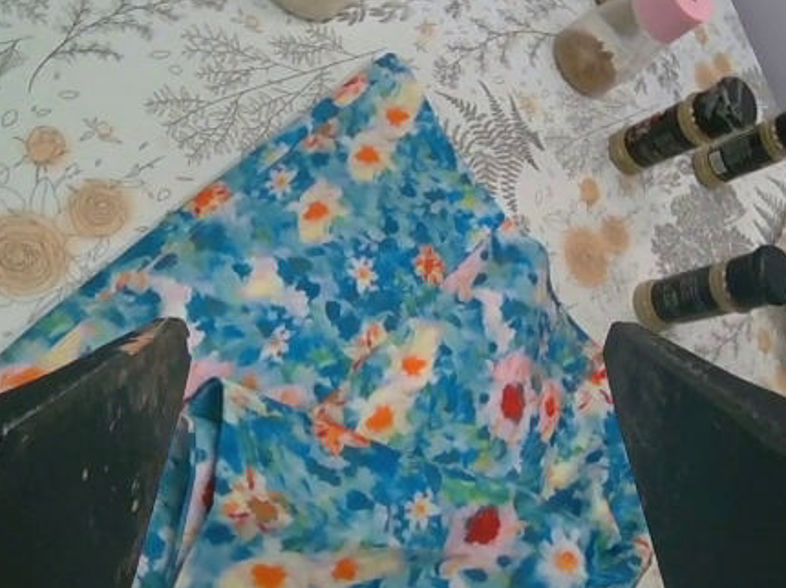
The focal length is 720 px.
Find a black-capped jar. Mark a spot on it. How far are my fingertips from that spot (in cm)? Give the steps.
Where the fingertips would meet: pixel (395, 336), depth ≈ 14.9 cm
Black-capped jar: pixel (719, 110), depth ≈ 49.1 cm
Forward = object depth − fingertip depth = 49.1 − 14.9 = 34.2 cm
Right of the fingertips ≈ 21.9 cm
Down from the fingertips ≈ -11.4 cm
Distance = √(forward² + right² + down²) = √(34.2² + 21.9² + (-11.4)²) = 42.2 cm
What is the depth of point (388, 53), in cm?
45.9
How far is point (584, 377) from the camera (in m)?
0.479
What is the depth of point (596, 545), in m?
0.402
